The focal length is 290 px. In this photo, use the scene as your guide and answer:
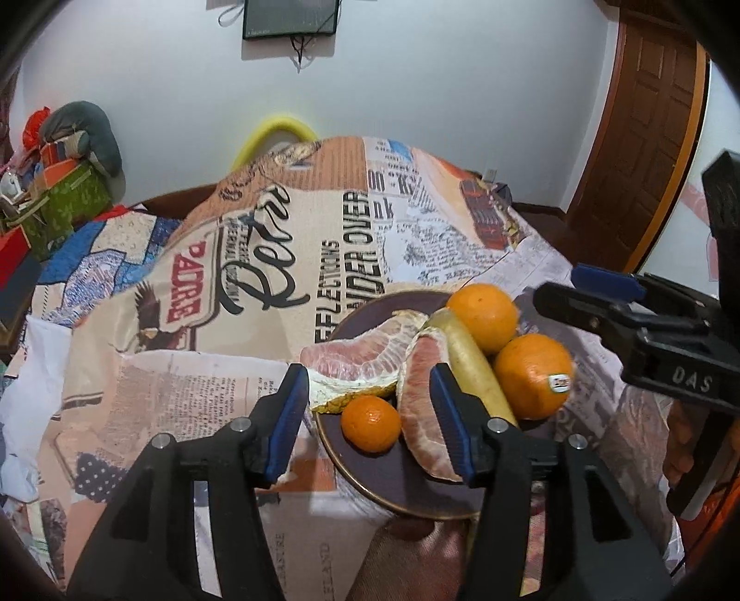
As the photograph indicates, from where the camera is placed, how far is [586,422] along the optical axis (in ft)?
0.591

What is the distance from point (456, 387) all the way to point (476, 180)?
0.590 metres

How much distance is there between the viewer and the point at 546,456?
2.48 inches

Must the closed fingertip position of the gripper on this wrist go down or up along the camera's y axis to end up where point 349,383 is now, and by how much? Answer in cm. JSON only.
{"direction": "down", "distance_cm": 2.0}

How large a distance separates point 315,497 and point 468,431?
0.395 ft

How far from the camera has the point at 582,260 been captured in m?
1.580

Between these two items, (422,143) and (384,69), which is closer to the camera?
(384,69)

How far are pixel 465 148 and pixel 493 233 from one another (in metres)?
1.323

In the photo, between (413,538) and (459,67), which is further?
(459,67)

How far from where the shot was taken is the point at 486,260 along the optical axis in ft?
1.141

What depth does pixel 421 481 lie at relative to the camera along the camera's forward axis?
0.152m

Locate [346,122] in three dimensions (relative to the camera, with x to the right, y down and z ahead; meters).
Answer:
(-0.118, -0.845, 1.181)

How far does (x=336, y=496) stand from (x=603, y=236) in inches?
88.60

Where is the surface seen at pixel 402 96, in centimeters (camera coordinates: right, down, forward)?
(15.2, -98.6, 113.4)

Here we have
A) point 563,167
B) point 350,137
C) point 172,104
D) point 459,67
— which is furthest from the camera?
point 563,167

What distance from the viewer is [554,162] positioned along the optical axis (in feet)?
5.230

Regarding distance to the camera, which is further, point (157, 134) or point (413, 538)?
point (157, 134)

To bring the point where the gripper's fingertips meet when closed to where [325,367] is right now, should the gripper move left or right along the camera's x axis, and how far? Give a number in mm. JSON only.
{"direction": "left", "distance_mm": 30}

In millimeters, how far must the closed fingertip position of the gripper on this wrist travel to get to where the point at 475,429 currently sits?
63

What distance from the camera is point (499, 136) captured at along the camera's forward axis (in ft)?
4.574

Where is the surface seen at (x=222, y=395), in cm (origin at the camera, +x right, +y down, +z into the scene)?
(-10.4, 6.8, 17.2)

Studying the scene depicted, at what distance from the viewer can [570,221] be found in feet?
5.951

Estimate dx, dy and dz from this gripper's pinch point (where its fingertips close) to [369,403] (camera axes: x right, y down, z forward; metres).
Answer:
(-0.001, 0.027, 0.029)

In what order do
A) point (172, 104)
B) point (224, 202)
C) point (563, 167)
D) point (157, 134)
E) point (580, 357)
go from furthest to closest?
1. point (563, 167)
2. point (157, 134)
3. point (172, 104)
4. point (224, 202)
5. point (580, 357)

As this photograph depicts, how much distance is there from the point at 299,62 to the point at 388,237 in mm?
1131

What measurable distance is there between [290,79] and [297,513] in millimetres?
1410

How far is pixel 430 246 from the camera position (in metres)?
0.373
